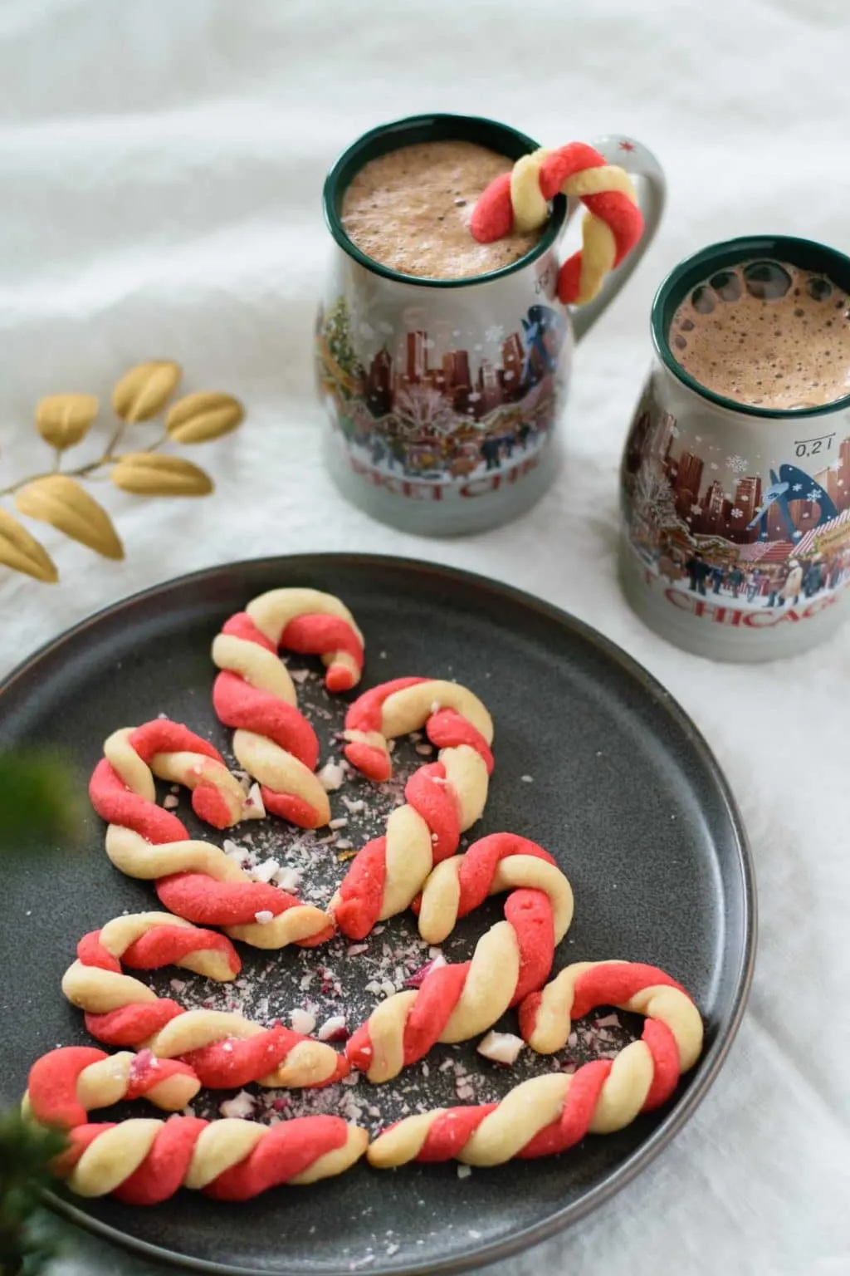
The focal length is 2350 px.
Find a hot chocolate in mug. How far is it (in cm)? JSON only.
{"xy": [454, 352], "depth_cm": 64.2}
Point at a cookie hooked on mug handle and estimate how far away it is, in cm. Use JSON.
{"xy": [602, 219], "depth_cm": 64.1}
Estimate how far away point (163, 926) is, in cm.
59.0
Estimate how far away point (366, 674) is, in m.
0.66
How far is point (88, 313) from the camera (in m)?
0.73
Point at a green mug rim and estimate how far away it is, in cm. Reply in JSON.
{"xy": [432, 133], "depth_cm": 66.2}
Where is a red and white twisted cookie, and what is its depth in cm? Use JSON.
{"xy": [559, 1092], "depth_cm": 56.5}
